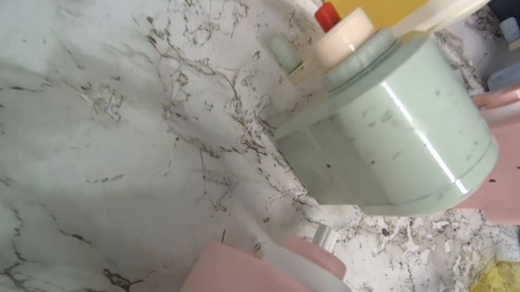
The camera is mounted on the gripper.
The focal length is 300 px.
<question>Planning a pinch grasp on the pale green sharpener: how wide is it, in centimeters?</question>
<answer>8.4</answer>
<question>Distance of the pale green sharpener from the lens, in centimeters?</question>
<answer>11.0</answer>
